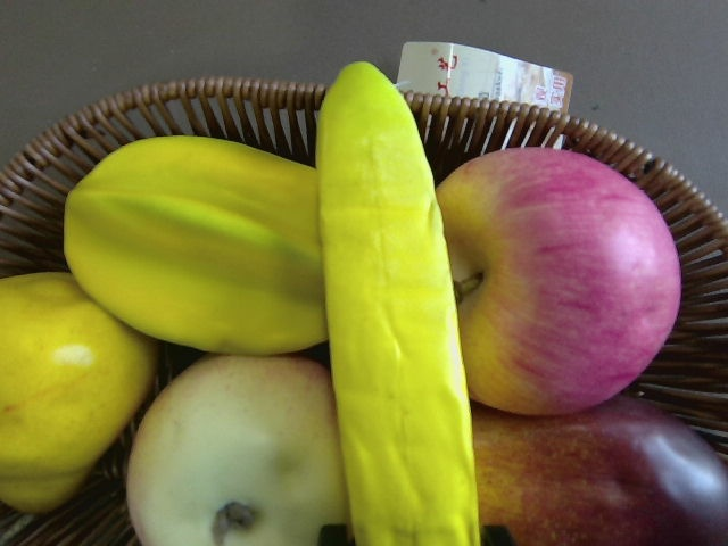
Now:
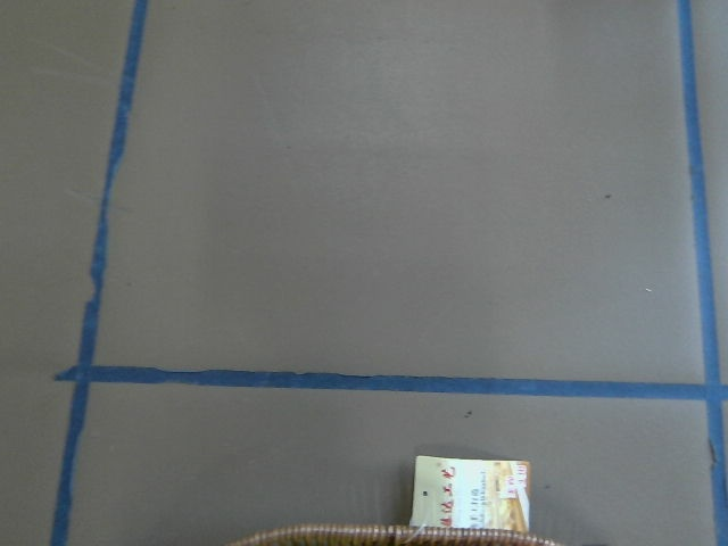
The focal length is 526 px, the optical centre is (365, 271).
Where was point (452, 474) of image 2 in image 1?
[452, 66]
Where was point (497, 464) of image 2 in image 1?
[522, 67]
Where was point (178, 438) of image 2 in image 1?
[72, 17]
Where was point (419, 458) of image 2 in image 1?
[407, 46]
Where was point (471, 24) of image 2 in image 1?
out of view
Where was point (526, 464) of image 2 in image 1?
[566, 77]
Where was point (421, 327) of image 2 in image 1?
out of view
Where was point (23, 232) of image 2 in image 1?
out of view
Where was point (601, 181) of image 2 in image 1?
out of view
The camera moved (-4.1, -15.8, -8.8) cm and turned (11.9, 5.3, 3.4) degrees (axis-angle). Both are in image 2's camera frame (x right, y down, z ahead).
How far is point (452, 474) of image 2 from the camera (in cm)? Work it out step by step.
Same point in image 1: (452, 66)
Lens distortion: small
Without the rotation = (452, 66) rotated by (-11.9, -5.3, -3.4) degrees = (391, 182)
Parallax in y = 182 - 474 = -292 px
Pixels from centre = 182 - 271 = -89 px
Depth = (focal length · move down - pixels from centre · move ahead) / parallax = (526 · (-15.8) - (-89) · (-8.8)) / (-292) = (-8310.8 - 783.2) / (-292) = -9094 / (-292) = 31.1 cm
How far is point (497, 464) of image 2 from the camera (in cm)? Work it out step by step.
Same point in image 1: (522, 67)
Lens distortion: small
Without the rotation = (522, 67) rotated by (-11.9, -5.3, -3.4) degrees = (455, 181)
Parallax in y = 181 - 464 = -283 px
Pixels from centre = 181 - 271 = -90 px
Depth = (focal length · move down - pixels from centre · move ahead) / parallax = (526 · (-15.8) - (-90) · (-8.8)) / (-283) = (-8310.8 - 792) / (-283) = -9102.8 / (-283) = 32.2 cm
